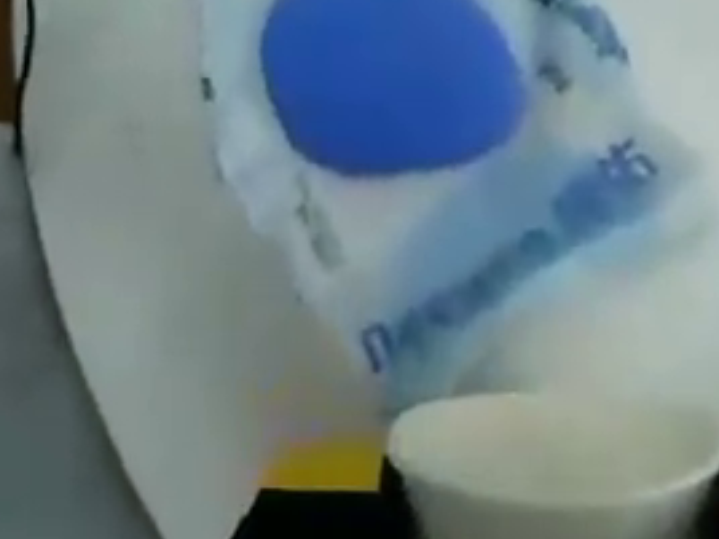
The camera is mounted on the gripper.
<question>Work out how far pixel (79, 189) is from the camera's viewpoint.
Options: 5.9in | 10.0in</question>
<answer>10.0in</answer>
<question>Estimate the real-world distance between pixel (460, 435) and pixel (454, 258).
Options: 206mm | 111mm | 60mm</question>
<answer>60mm</answer>
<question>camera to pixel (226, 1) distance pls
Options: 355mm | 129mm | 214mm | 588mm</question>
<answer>214mm</answer>
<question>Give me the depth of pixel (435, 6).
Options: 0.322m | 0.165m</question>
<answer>0.165m</answer>
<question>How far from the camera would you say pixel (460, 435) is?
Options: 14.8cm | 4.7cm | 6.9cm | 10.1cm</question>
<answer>10.1cm</answer>
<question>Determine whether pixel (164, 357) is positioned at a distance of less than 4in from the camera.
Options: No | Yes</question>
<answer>No</answer>
